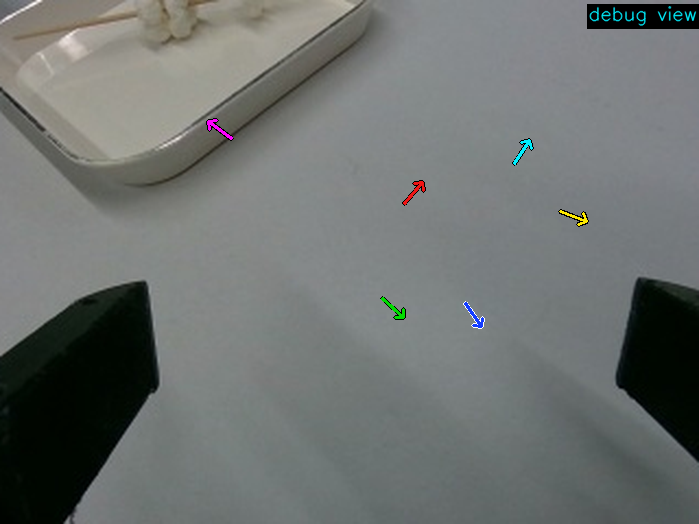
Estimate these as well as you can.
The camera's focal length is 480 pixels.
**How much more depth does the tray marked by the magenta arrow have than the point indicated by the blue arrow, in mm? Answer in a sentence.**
How much farther the tray marked by the magenta arrow is than the point indicated by the blue arrow from the camera: 36 mm.

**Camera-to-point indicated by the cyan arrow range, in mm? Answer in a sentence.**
By my estimate, the point indicated by the cyan arrow is 162 mm from the camera.

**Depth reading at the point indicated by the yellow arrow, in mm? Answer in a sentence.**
The camera is separated from the point indicated by the yellow arrow by 141 mm.

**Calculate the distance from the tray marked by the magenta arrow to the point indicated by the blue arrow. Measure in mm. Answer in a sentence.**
The direct distance between the tray marked by the magenta arrow and the point indicated by the blue arrow works out to 112 mm.

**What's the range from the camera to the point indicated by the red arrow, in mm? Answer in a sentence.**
Measured from the camera, the point indicated by the red arrow is 157 mm away.

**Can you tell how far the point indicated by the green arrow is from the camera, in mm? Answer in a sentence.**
The range from the camera to the point indicated by the green arrow is 131 mm.

